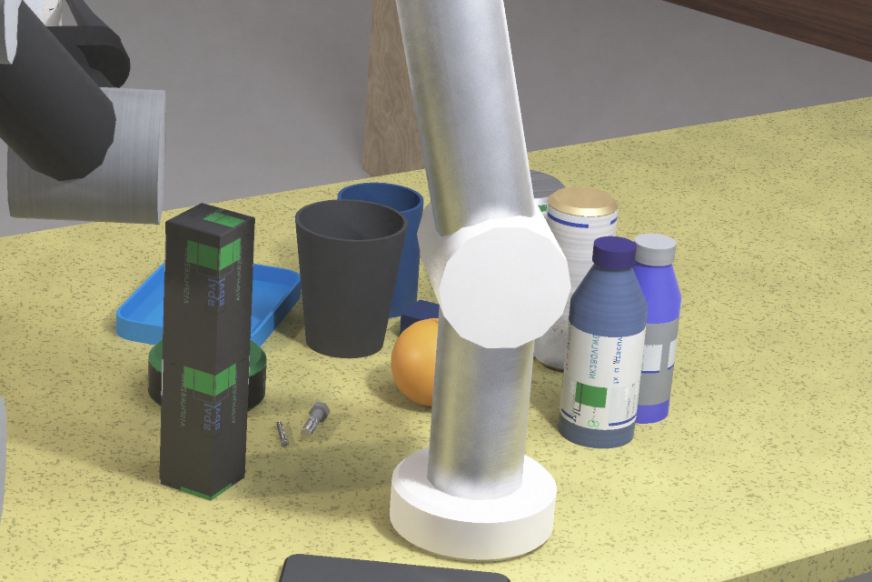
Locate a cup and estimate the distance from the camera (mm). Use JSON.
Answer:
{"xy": [348, 274], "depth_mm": 1824}

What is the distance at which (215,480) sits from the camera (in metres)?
1.638

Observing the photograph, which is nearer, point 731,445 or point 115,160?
point 115,160

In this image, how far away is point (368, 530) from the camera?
161.7cm

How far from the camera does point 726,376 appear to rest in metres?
1.878

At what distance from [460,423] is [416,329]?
21.3cm

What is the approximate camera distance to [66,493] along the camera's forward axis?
163.7 centimetres

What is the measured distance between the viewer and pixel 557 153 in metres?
2.313

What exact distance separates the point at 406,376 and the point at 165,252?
251 millimetres

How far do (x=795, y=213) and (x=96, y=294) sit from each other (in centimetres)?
65.2

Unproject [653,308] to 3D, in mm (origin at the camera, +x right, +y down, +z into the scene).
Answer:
(155, 13, 1755)

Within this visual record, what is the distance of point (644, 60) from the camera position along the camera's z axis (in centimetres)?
480.0

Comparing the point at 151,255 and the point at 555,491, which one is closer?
the point at 555,491

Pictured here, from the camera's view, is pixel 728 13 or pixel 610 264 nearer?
pixel 610 264

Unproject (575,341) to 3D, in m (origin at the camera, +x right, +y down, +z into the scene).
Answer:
(0.098, 0.035, 1.730)

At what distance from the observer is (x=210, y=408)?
1614mm

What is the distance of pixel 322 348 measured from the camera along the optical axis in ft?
6.111

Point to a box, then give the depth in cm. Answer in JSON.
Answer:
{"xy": [206, 349], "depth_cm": 160.0}

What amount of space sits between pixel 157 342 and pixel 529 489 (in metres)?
0.380
